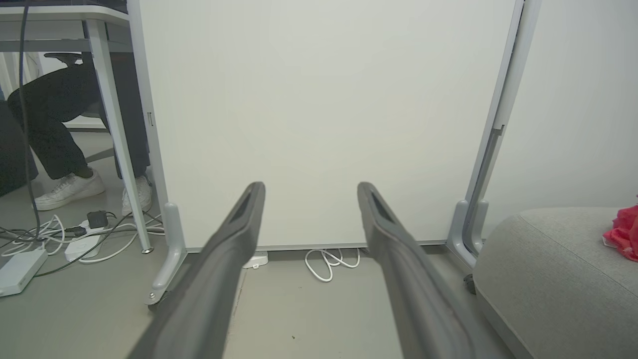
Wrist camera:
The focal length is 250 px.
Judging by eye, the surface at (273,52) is 61.2 cm from the camera.
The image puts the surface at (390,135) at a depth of 72.3 cm.
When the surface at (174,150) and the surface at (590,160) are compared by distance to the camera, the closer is the surface at (174,150).
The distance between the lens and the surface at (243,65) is 61.6 cm.
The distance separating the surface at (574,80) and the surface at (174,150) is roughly 120.6 cm.
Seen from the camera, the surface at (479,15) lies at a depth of 62.6 cm.
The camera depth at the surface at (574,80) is 70.3 cm.
